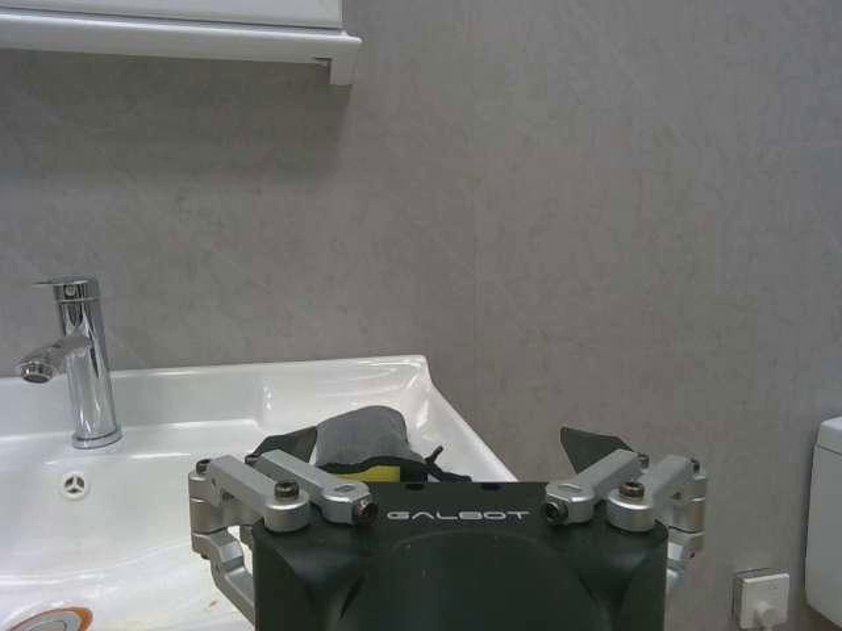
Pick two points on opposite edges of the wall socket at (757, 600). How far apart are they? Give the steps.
True span ≈ 9.1 cm
Endpoints: (732, 600), (788, 600)
Span in pixels = 788 - 732 = 56 px
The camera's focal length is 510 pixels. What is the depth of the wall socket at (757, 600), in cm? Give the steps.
Distance from the camera = focal length × true span / span in pixels = 510 × 9.1 / 56 = 82.9 cm
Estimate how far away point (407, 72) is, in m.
0.684
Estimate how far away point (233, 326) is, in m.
0.678
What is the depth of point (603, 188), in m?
0.758
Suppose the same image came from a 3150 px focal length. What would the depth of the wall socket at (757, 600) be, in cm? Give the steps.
Distance from the camera = focal length × true span / span in pixels = 3150 × 9.1 / 56 = 511.9 cm
